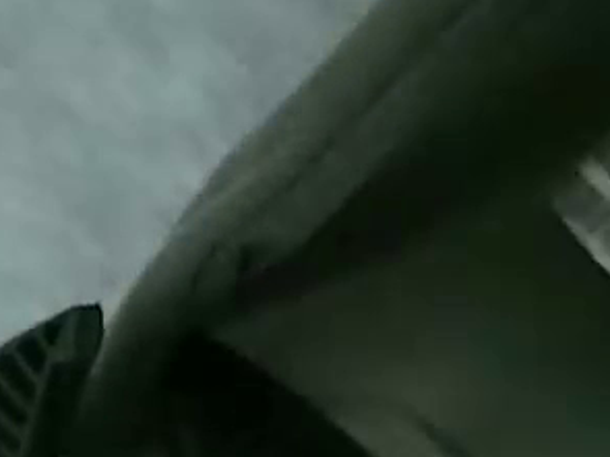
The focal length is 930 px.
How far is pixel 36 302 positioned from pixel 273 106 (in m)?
0.102

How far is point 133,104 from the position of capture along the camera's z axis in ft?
0.938

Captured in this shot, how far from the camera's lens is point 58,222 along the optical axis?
293 mm

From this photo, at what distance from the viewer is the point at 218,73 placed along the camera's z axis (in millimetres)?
272

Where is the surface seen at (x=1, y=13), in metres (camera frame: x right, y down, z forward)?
(-0.110, -0.078, 0.324)

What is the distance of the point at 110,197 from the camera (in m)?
0.284

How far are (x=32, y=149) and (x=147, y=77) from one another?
5.2 cm

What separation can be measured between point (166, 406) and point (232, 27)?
0.568 ft

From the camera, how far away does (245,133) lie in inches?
10.41

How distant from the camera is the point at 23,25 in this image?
31.7 centimetres

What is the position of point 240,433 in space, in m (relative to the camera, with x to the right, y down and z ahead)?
(-0.007, 0.024, 0.110)

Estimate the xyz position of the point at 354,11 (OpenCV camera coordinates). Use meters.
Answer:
(0.013, -0.059, 0.254)

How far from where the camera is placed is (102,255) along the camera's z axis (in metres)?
0.282

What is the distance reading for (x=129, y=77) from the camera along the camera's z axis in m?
0.288

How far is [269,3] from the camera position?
26.8 centimetres
